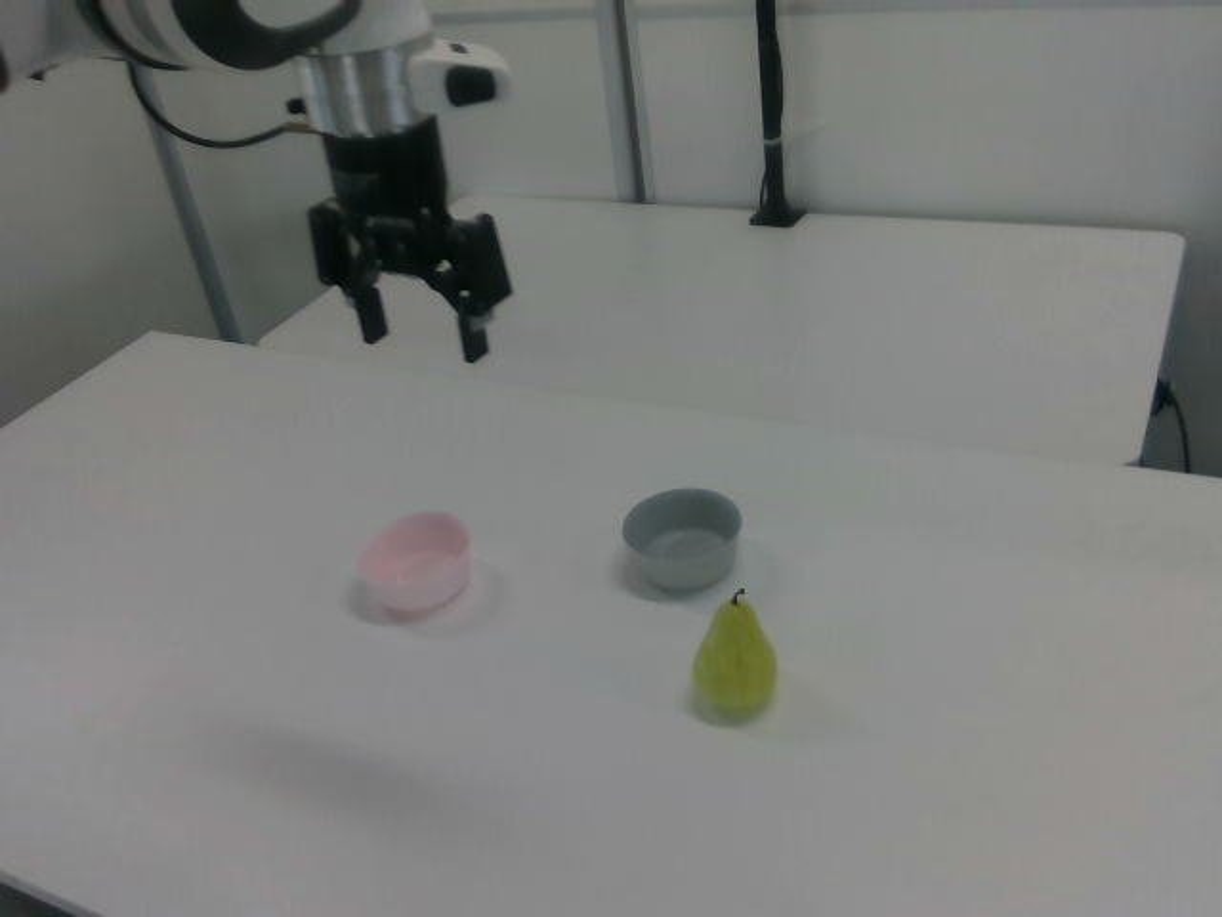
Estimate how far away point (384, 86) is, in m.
0.70
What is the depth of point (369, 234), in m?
0.78
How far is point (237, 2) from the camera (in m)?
0.60
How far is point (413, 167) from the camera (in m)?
0.74
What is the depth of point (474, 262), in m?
0.76
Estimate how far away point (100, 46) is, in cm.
66.9
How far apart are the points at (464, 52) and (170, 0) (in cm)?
19.0
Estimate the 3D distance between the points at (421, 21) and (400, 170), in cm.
9.0
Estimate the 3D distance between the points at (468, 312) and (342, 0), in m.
0.21
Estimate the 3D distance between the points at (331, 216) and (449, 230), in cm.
10.3
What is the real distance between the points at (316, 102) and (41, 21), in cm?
15.3
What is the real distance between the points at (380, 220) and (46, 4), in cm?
22.8
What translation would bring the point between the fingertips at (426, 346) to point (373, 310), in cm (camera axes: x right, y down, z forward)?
-4.0, -2.7, 0.7
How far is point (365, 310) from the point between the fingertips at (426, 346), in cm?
5.1
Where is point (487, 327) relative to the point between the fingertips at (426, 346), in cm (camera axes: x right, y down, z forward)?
4.8, -1.0, -3.6
